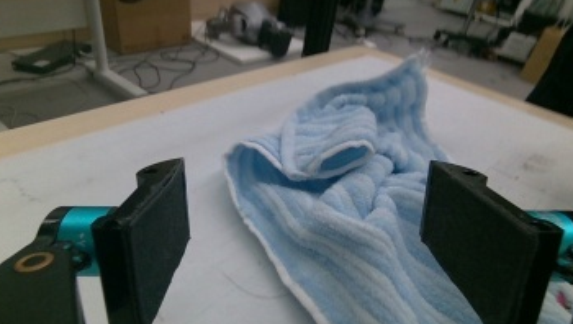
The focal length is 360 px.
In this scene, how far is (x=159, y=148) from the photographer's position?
30.6cm

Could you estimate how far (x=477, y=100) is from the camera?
50.5 centimetres

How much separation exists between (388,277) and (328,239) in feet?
0.126

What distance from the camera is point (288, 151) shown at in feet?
0.890

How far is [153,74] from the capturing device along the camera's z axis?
6.478ft

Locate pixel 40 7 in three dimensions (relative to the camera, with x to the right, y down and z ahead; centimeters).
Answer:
(-108.1, -67.9, 150.4)

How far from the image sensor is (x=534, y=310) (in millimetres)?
68

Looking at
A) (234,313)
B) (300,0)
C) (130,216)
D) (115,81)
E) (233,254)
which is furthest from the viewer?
(300,0)

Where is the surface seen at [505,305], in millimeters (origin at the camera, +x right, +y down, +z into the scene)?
(43, 28, 71)

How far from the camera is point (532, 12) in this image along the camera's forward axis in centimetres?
309.7

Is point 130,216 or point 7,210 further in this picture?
point 7,210

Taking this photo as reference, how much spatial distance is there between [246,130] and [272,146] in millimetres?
87

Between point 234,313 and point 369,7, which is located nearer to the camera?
point 234,313

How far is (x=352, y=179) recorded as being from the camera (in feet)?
0.816

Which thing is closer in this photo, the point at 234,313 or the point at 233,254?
the point at 234,313

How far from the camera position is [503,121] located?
456 millimetres

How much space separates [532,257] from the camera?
0.064 metres

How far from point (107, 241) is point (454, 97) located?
52.1cm

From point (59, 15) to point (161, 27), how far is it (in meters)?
0.749

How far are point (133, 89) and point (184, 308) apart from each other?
167.2 centimetres

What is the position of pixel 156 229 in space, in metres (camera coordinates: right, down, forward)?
(-0.030, 0.015, 0.079)

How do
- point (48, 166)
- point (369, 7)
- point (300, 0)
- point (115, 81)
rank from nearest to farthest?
point (48, 166), point (115, 81), point (300, 0), point (369, 7)

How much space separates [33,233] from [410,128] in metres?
0.312
